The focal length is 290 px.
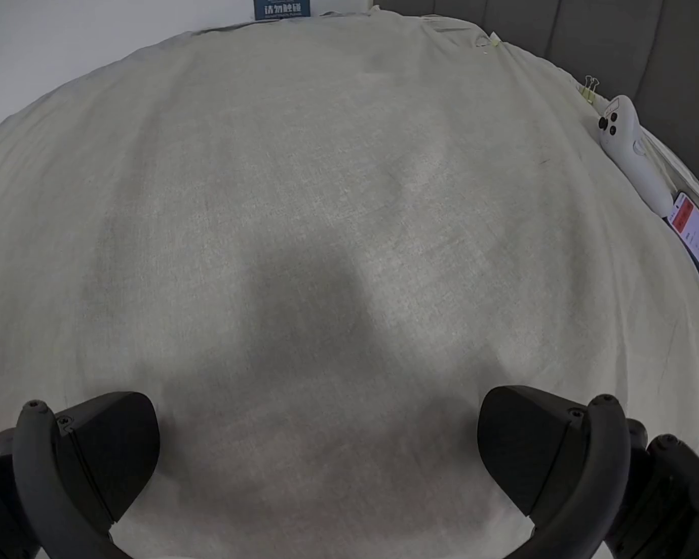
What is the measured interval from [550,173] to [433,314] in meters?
0.137

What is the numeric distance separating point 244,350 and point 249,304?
1.7 cm

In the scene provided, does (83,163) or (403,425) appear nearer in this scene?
(403,425)

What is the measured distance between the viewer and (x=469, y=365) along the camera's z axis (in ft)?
0.305

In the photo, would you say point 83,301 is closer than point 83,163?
Yes

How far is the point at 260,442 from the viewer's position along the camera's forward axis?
7.5 centimetres

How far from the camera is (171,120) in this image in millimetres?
163

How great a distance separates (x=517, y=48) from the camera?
296mm

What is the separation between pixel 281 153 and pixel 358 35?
33.5 centimetres

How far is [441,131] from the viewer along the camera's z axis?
164mm

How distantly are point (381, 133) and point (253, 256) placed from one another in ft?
0.358

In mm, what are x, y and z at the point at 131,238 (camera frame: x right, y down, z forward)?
(-101, -17, 108)

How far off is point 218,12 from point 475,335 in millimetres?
988

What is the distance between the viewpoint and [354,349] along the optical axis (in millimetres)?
94

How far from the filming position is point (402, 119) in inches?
6.65

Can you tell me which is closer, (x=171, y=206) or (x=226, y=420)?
(x=226, y=420)

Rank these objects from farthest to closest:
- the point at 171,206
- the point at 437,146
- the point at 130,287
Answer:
the point at 437,146 > the point at 171,206 > the point at 130,287

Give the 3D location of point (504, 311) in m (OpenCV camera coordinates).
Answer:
(0.061, 0.013, 0.104)

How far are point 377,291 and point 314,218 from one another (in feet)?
0.139

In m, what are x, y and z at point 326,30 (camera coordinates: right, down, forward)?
(-0.027, -0.394, 0.342)

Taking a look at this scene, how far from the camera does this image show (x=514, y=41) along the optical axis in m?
0.315

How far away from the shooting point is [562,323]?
101 millimetres

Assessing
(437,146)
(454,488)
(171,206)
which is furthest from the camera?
(437,146)
